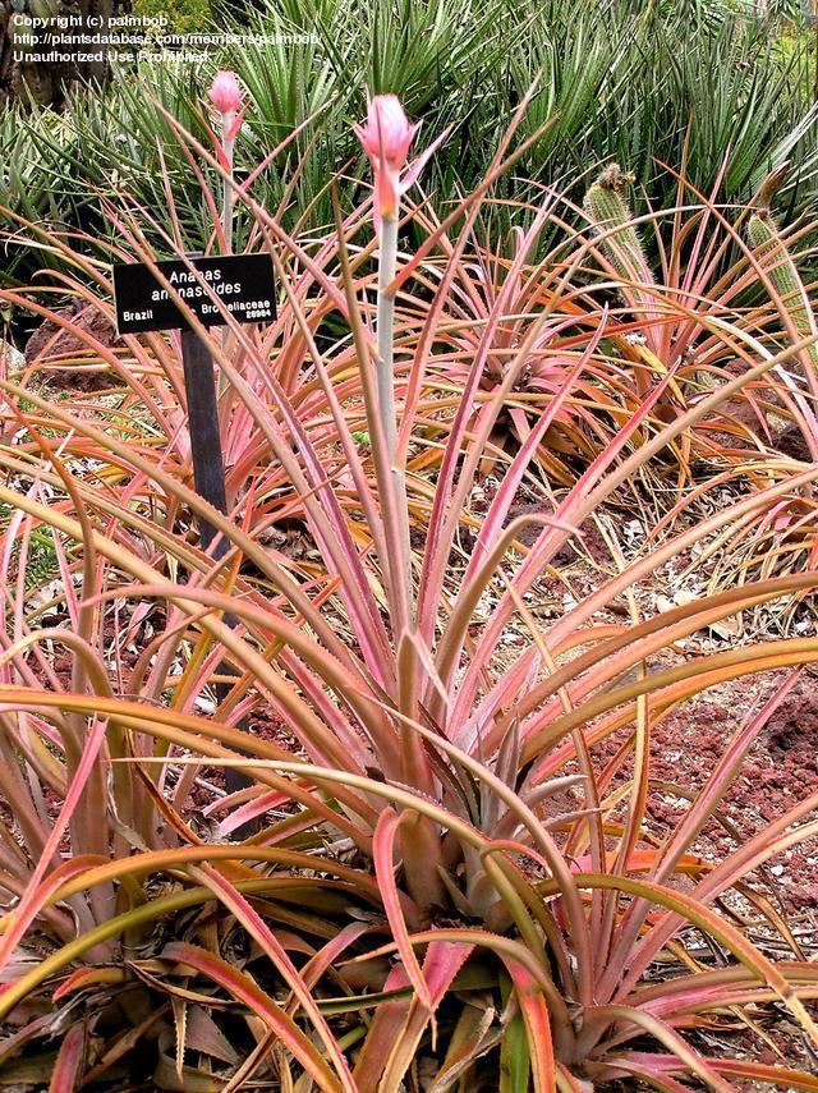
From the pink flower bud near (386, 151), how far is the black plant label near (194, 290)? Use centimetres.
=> about 45.5 centimetres
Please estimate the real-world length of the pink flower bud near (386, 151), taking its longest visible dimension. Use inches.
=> about 3.7 inches
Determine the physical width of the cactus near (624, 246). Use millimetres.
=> about 52 millimetres
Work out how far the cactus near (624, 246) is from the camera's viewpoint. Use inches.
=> about 95.7 inches
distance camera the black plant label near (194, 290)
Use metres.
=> about 1.572 metres
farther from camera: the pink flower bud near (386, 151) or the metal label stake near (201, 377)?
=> the metal label stake
